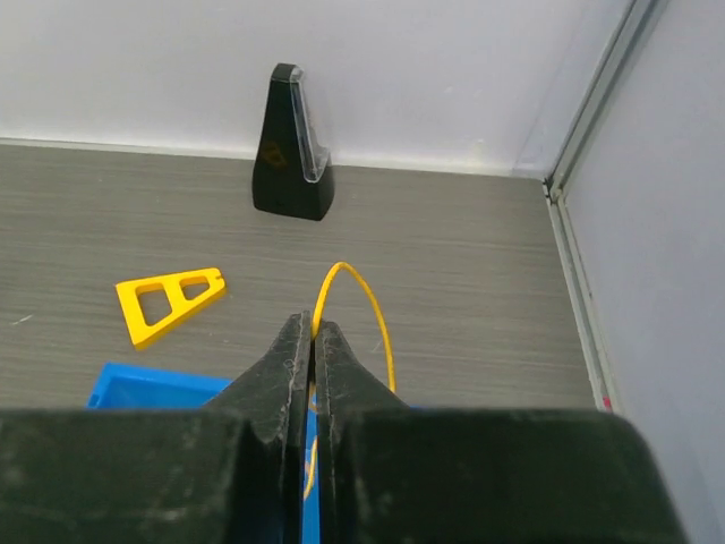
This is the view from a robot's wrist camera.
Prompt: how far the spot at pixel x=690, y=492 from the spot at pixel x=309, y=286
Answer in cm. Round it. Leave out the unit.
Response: 43

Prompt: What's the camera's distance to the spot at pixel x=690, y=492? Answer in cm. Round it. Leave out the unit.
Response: 47

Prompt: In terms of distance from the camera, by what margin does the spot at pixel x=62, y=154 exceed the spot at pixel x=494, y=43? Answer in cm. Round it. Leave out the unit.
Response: 11

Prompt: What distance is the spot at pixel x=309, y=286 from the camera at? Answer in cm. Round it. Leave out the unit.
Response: 62

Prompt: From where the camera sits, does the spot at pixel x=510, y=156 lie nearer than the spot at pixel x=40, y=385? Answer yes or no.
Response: no

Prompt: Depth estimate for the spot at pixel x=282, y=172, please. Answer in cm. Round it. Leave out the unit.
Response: 64

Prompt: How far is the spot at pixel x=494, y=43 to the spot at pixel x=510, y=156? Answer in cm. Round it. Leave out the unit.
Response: 19

